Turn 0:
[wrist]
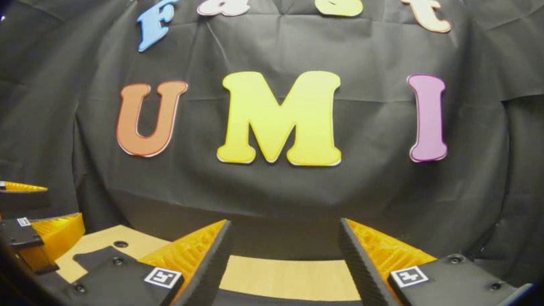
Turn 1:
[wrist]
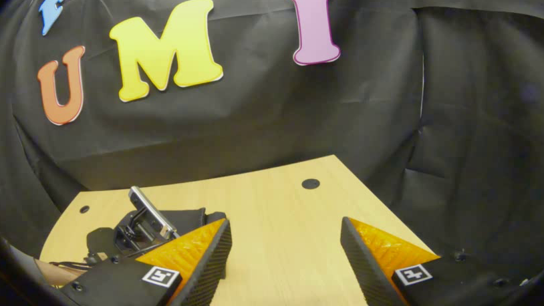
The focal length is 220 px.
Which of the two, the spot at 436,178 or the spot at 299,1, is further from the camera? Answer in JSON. {"answer": "spot at 436,178"}
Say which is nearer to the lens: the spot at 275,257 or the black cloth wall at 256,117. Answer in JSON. {"answer": "spot at 275,257"}
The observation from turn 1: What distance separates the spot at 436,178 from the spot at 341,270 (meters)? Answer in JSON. {"answer_m": 0.557}
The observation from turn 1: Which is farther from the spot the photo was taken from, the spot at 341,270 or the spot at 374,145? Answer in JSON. {"answer": "spot at 374,145"}
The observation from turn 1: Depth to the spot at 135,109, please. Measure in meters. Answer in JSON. {"answer_m": 0.604}
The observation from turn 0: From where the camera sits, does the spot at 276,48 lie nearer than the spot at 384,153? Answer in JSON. {"answer": false}
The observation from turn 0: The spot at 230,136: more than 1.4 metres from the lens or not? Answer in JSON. {"answer": false}
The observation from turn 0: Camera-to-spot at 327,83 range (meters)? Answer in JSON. {"answer_m": 0.646}
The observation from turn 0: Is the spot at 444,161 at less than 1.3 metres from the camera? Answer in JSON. {"answer": true}
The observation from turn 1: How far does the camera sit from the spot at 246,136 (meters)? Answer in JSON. {"answer_m": 0.650}
